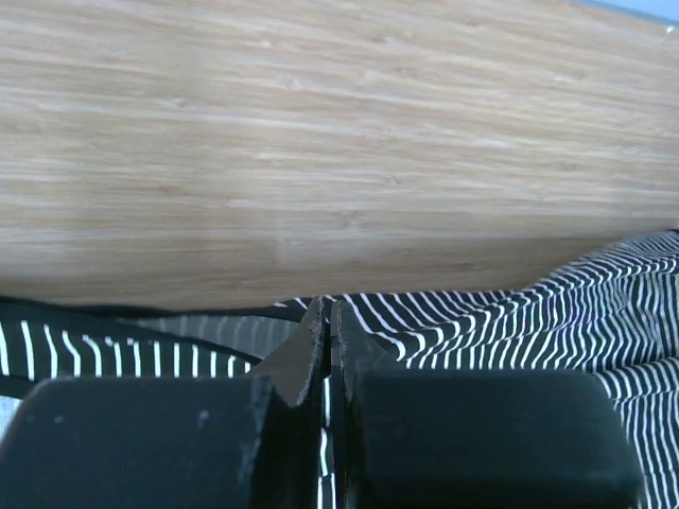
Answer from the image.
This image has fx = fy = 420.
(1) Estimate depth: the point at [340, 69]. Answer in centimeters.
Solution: 24.4 cm.
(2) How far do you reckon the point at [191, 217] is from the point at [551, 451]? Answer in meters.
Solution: 0.216 m.
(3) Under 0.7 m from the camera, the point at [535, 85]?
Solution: Yes.
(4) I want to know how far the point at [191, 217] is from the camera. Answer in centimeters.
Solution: 22.1 cm.
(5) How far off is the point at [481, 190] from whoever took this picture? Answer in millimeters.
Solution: 283 mm.
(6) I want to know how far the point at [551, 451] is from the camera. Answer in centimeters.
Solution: 3.0 cm.
